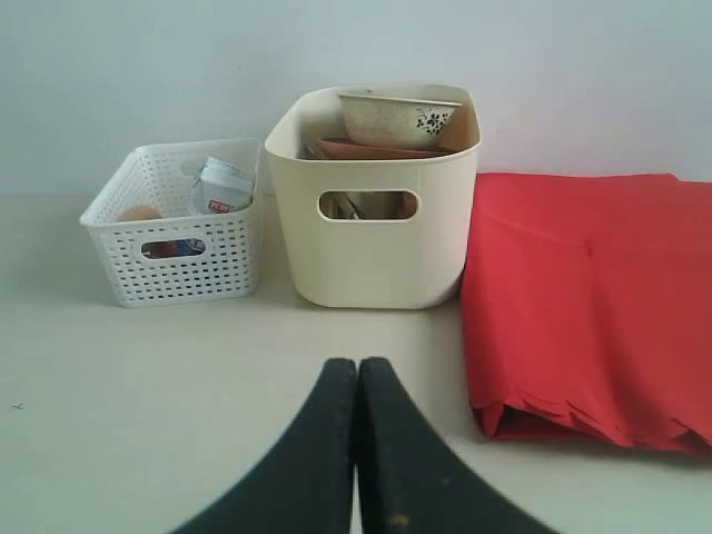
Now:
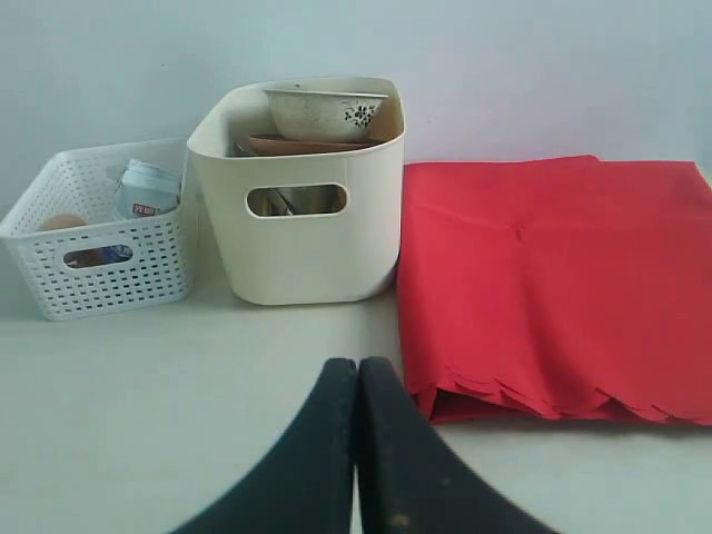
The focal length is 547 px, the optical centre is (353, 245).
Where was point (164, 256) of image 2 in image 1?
[234, 252]
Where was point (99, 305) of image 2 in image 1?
[170, 295]
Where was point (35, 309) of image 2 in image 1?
[110, 295]
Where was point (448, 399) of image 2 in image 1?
[515, 417]
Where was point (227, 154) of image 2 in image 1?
[298, 156]
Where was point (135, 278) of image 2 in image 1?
[205, 272]
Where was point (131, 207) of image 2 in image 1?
[207, 203]
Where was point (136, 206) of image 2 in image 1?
[212, 202]
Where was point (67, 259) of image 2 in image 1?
[143, 249]
